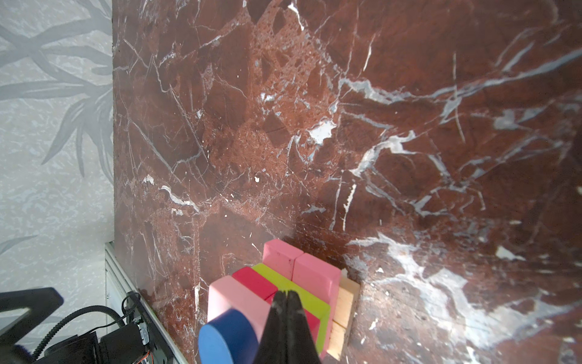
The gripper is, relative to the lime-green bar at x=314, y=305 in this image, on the left.
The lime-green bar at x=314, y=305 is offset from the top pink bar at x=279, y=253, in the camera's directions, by 21 mm to the right, 21 mm down and 25 mm back.
